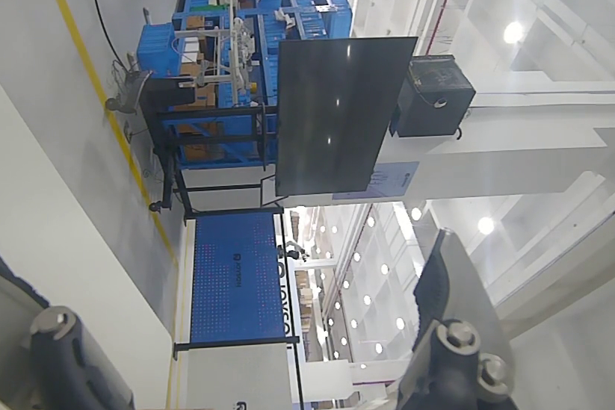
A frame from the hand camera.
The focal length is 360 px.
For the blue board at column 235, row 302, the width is 0.9m.
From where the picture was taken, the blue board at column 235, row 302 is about 3.5m away.
